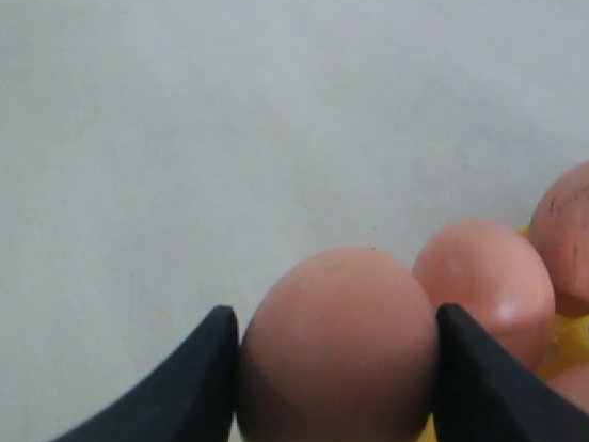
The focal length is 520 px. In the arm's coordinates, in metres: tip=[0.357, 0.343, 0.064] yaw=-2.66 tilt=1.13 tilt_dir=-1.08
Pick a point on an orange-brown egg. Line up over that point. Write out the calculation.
Orange-brown egg: at (334, 396)
Where the gripper would land: (337, 343)
Error right in the image ≈ 0.000 m
Error up in the image ≈ -0.024 m
Image right, in the arm's axes = (cos(yaw), sin(yaw)) = (cos(-2.66), sin(-2.66)) = (-0.886, -0.463)
Image up, in the arm's axes = (-sin(yaw), cos(yaw)) = (0.463, -0.886)
Move = error right * image right + error up * image up = 0.000 * (-0.886, -0.463) + (-0.024) * (0.463, -0.886) = (-0.011, 0.021) m
New position = tip + move = (0.357, 0.343) + (-0.011, 0.021) = (0.346, 0.364) m
Distance to move = sqrt((-0.011)^2 + 0.021^2) = 0.024 m
Lined up to begin with (within 0.02 m)? 0.024 >= 0.02, so no
